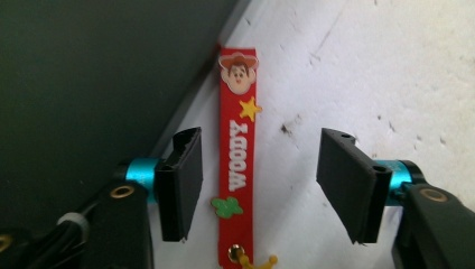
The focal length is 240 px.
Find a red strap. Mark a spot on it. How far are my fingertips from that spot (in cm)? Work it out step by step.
Where the fingertips would meet: pixel (258, 150), depth ≈ 11.4 cm
Red strap: pixel (238, 59), depth ≈ 10.7 cm
Forward = object depth - fingertip depth = 10.7 - 11.4 = -0.7 cm
Right of the fingertips ≈ -0.9 cm
Down from the fingertips ≈ -4.0 cm
Total distance = √(forward² + right² + down²) = √((-0.7)² + (-0.9)² + (-4.0)²) = 4.2 cm
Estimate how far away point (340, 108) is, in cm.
12.7
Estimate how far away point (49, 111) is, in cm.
11.3
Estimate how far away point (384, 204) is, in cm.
6.9
